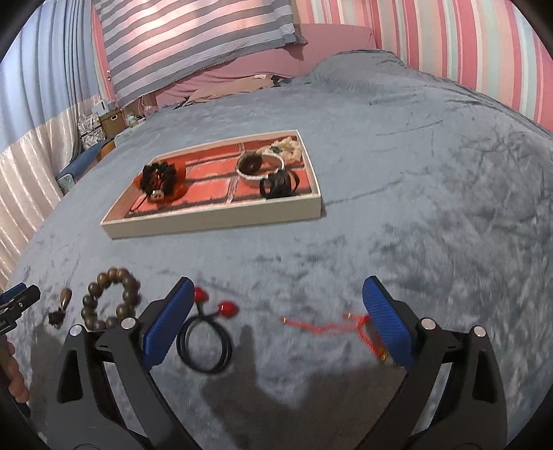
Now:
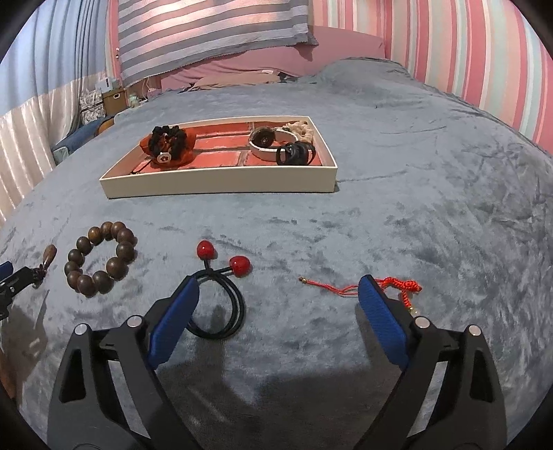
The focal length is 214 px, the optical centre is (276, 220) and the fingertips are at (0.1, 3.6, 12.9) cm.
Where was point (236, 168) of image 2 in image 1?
[222, 206]
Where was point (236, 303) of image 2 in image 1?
[225, 343]
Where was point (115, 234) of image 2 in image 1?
[121, 279]
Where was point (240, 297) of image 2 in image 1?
[229, 338]
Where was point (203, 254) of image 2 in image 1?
[195, 299]
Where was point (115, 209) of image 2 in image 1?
[118, 251]
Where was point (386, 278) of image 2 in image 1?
[363, 316]
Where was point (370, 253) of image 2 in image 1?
[352, 288]
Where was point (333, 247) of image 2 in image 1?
[315, 284]
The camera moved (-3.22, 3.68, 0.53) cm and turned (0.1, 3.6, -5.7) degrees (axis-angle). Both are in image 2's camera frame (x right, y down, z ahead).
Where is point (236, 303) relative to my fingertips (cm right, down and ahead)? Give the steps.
Same point in image 1: (225, 343)
Lens distortion: too large to triangulate
Estimated depth ≈ 14.1 cm
Right of the camera ≈ -2.8 cm
Down from the camera ≈ 5.8 cm
From the fingertips = (right, down, depth) - fingertips = (-2.8, 5.8, 14.1) - (0.1, 3.6, 12.9) = (-2.9, 2.2, 1.2) cm
Between the fingers? no
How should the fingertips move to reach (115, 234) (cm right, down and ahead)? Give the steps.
Same point in image 1: (121, 279)
Lens distortion: too large to triangulate
Estimated depth ≈ 17.8 cm
Right of the camera ≈ -16.9 cm
Down from the camera ≈ 1.5 cm
From the fingertips = (right, down, depth) - fingertips = (-16.9, 1.5, 17.8) - (0.1, 3.6, 12.9) = (-17.0, -2.1, 4.9) cm
Between the fingers? no
